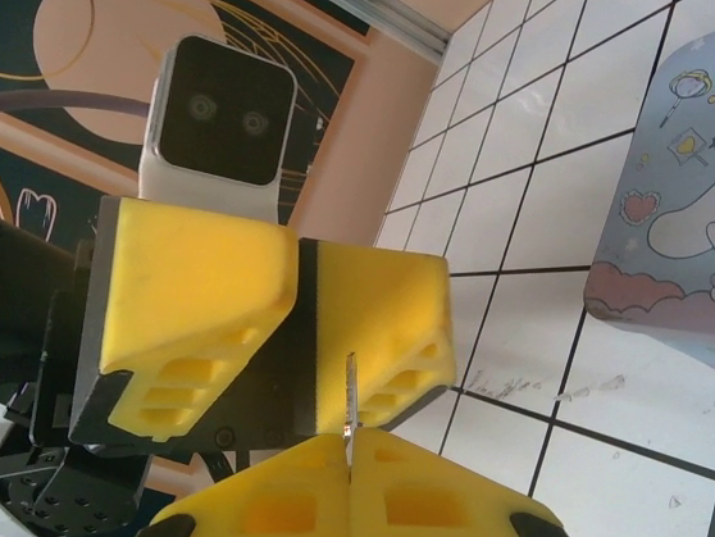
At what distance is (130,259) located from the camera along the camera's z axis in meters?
0.091

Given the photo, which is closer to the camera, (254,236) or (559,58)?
(254,236)

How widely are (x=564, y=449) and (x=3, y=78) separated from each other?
74.2 centimetres

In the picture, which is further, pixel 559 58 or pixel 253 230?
pixel 559 58

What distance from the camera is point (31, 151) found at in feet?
2.070

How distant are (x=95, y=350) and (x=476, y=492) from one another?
0.071m

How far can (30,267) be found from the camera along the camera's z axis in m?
0.195

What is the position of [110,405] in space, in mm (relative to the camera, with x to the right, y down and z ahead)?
(-51, 28, 101)

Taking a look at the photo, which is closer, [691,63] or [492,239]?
[691,63]

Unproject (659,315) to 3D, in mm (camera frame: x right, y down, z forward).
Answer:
(108, 17, 184)

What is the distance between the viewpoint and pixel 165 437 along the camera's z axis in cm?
12.7

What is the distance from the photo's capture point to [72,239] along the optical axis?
64.4 cm

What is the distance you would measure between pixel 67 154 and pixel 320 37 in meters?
0.408

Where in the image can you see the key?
(349,394)

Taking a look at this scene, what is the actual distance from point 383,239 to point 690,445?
483mm

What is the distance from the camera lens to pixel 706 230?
182 mm

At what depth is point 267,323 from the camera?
88 millimetres

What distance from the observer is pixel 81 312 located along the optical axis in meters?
0.146
